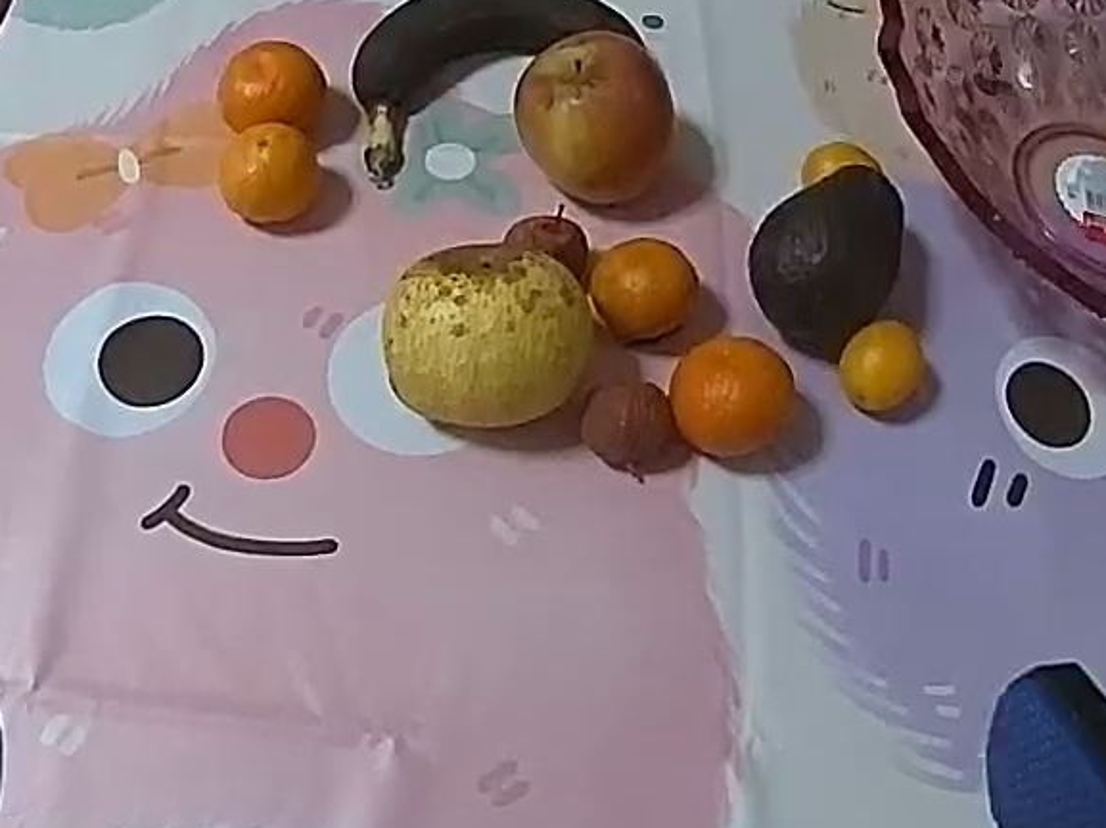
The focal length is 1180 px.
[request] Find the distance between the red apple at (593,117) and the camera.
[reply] about 17.6 inches
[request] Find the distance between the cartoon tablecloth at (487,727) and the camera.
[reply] about 14.4 inches
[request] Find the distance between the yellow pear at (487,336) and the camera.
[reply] about 15.2 inches
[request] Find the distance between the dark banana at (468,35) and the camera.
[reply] about 20.3 inches
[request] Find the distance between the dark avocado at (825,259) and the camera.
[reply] about 16.6 inches
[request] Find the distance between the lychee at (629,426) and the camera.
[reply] about 16.0 inches
